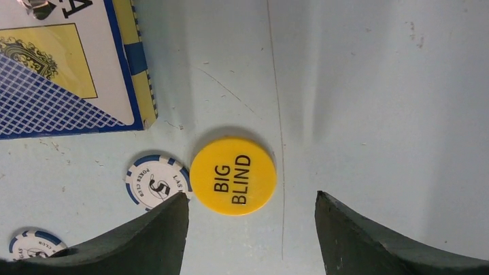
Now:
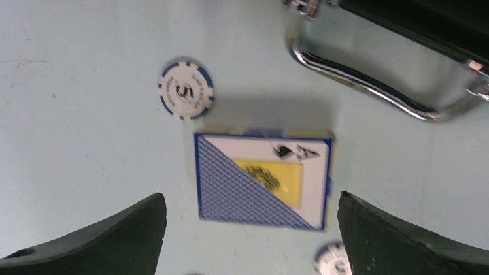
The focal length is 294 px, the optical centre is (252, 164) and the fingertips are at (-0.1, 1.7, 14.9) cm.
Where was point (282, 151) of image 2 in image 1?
[36, 6]
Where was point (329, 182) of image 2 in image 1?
[125, 46]
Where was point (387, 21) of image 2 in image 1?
out of view
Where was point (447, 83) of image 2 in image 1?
out of view
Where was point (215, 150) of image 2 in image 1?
out of view
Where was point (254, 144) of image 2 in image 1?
out of view
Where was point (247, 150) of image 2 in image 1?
out of view
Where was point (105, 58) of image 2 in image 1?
out of view
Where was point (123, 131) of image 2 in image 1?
out of view
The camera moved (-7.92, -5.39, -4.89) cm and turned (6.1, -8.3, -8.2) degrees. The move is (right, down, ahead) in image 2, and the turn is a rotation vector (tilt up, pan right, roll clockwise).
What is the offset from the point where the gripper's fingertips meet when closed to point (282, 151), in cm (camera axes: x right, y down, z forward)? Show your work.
Same point in image 1: (36, 6)
Lens distortion: small
With the camera's turn undone = (36, 6) rotated by (-6.1, 8.3, 8.2) degrees = (123, 33)
Parallax in x = 123 − 282 = -159 px
Pixels from centre = 123 − 252 = -129 px
Depth = (focal length × move right − pixels from centre × move ahead) ÷ parallax = (294 × (-7.92) − (-129) × (-4.89)) ÷ (-159) = (-2328.48 − 630.81) ÷ (-159) = -2959.29 ÷ (-159) = 18.6 cm
Right of the camera = (x − centre x) × depth ÷ focal length = (282 − 252) × 18.6 ÷ 294 = 1.9 cm
Down from the camera = (y − centre y) × depth ÷ focal length = (151 − 164) × 18.6 ÷ 294 = -0.8 cm
From the fingertips = (right, down, depth) − fingertips = (1.9, -0.8, 18.6) − (-0.1, 1.7, 14.9) = (2.0, -2.5, 3.7) cm
Is that point where the fingertips would close? no
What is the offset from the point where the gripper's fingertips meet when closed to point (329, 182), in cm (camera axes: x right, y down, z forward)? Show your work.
Same point in image 1: (125, 46)
Lens distortion: small
With the camera's turn undone = (125, 46) rotated by (-6.1, 8.3, 8.2) degrees = (191, 73)
Parallax in x = 191 − 329 = -138 px
Pixels from centre = 191 − 252 = -61 px
Depth = (focal length × move right − pixels from centre × move ahead) ÷ parallax = (294 × (-7.92) − (-61) × (-4.89)) ÷ (-138) = (-2328.48 − 298.29) ÷ (-138) = -2626.77 ÷ (-138) = 19.0 cm
Right of the camera = (x − centre x) × depth ÷ focal length = (329 − 252) × 19.0 ÷ 294 = 5.0 cm
Down from the camera = (y − centre y) × depth ÷ focal length = (182 − 164) × 19.0 ÷ 294 = 1.2 cm
From the fingertips = (right, down, depth) − fingertips = (5.0, 1.2, 19.0) − (-0.1, 1.7, 14.9) = (5.1, -0.5, 4.1) cm
Is that point where the fingertips would close? no
